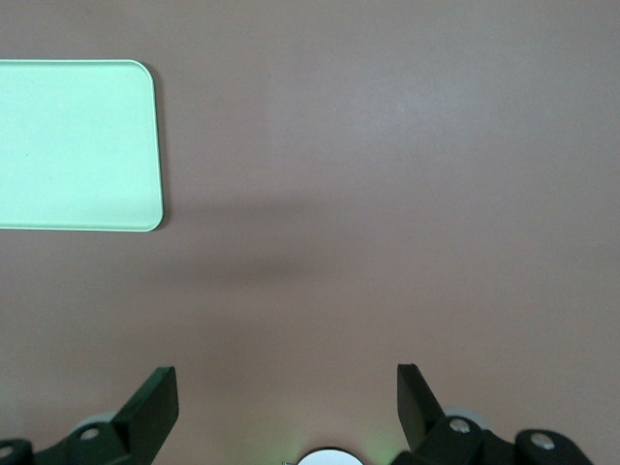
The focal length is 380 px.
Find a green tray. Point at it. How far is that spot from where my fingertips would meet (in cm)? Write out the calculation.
Where the fingertips would meet: pixel (287, 370), depth ≈ 16.4 cm
Green tray: pixel (80, 155), depth ≈ 60.4 cm
Forward = object depth - fingertip depth = 60.4 - 16.4 = 44.0 cm
Right of the fingertips ≈ -36.5 cm
Down from the fingertips ≈ -18.7 cm
Total distance = sqrt(forward^2 + right^2 + down^2) = sqrt(44.0^2 + (-36.5)^2 + (-18.7)^2) = 60.1 cm
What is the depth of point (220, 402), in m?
0.698
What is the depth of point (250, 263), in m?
0.632
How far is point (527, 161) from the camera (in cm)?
56.4
